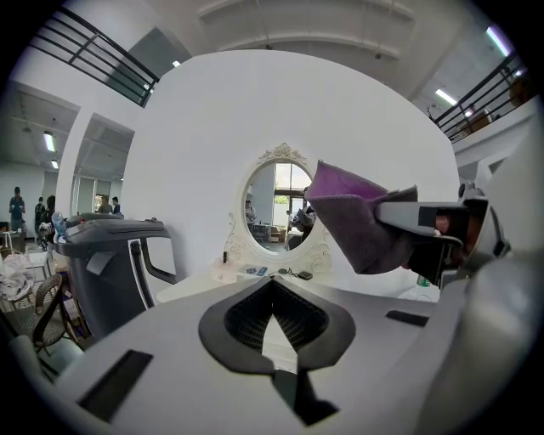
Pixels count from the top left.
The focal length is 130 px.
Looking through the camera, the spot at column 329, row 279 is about 65.0 cm away.
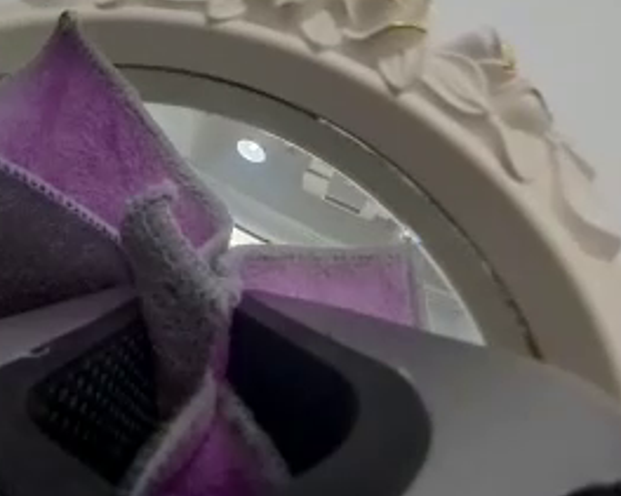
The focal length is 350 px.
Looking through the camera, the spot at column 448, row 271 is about 17.5 cm away.
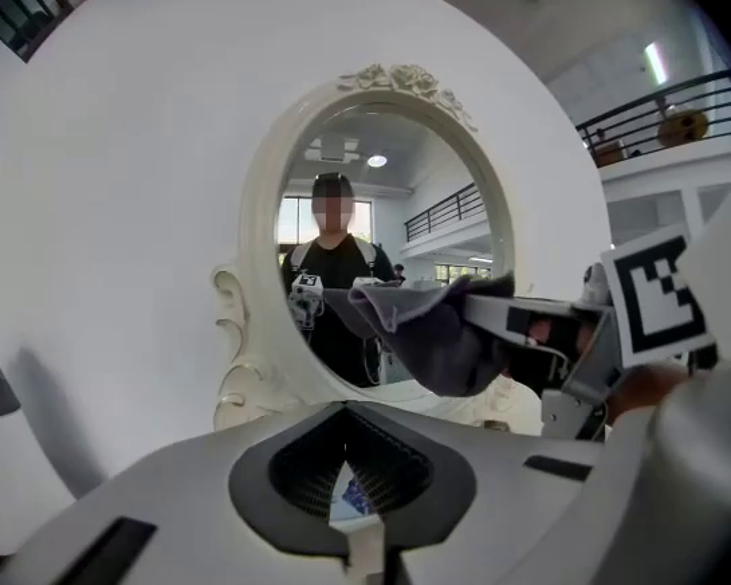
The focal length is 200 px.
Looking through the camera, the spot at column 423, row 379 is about 15.4 cm away.
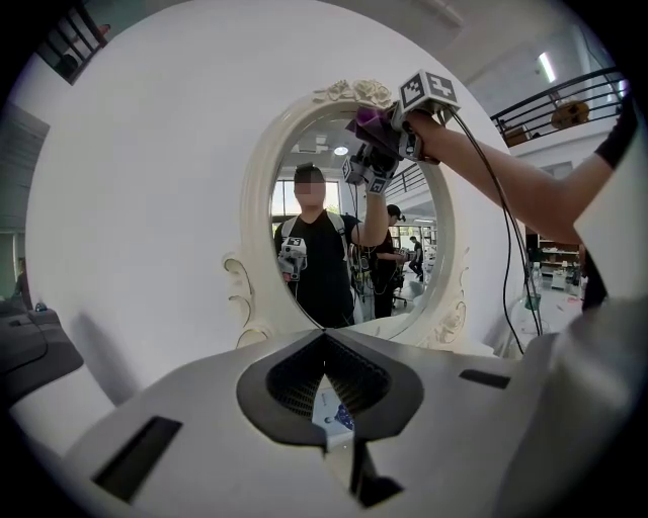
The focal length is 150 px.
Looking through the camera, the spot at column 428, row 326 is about 33.6 cm away.
